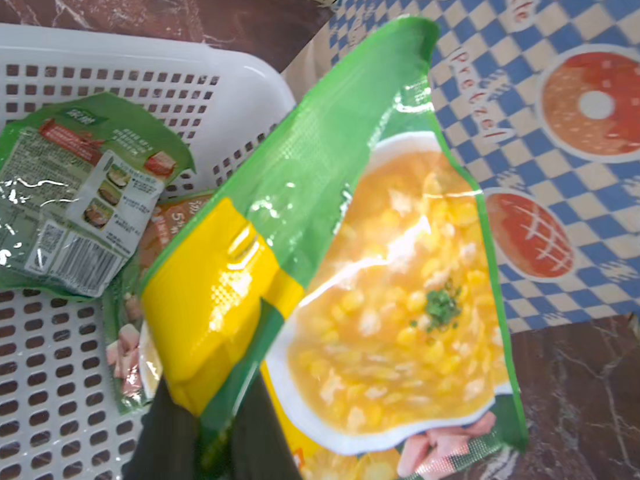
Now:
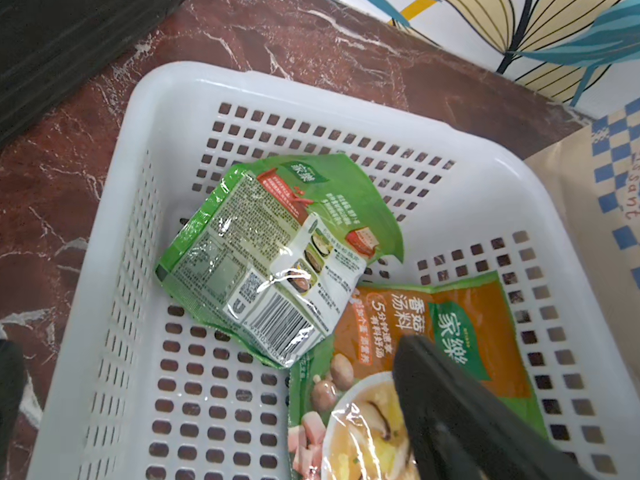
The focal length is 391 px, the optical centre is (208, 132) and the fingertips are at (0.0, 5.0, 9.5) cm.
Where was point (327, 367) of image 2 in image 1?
[135, 283]
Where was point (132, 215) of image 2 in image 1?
out of view
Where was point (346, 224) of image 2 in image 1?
[142, 152]
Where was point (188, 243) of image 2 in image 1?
out of view
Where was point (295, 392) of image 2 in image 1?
[109, 314]
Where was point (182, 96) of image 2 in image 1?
out of view
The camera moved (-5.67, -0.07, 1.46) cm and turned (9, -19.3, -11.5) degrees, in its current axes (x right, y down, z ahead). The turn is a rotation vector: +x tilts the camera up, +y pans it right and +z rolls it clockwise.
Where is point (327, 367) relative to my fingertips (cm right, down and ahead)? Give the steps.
Match in image 1: (135, 283)
Lens distortion: small
Without the rotation = (135, 283) rotated by (-9, 19.3, 11.5) degrees = (230, 349)
Shift in x = 230 - 327 = -97 px
Pixels from centre = 230 - 208 = 22 px
Depth = (focal length · move right - pixels from centre · move ahead) / shift = (391 · (-5.67) - 22 · 1.46) / (-97) = (-2216.97 - 32.12) / (-97) = -2249.09 / (-97) = 23.2 cm
Right of the camera ≈ 7.0 cm
Down from the camera ≈ 13.1 cm
From the fingertips = (right, down, depth) - fingertips = (7.0, 13.1, 23.2) - (0.0, 5.0, 9.5) = (7.0, 8.1, 13.7) cm
If I closed now, would that point be between the fingertips? no
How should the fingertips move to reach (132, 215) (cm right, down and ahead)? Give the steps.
Match in image 1: out of view, so can't triangulate
Estimated depth ≈ 18.2 cm
Right of the camera ≈ -3.6 cm
Down from the camera ≈ 3.6 cm
From the fingertips = (right, down, depth) - fingertips = (-3.6, 3.6, 18.2) - (0.0, 5.0, 9.5) = (-3.6, -1.4, 8.7) cm
If I closed now, would that point be between the fingertips? no
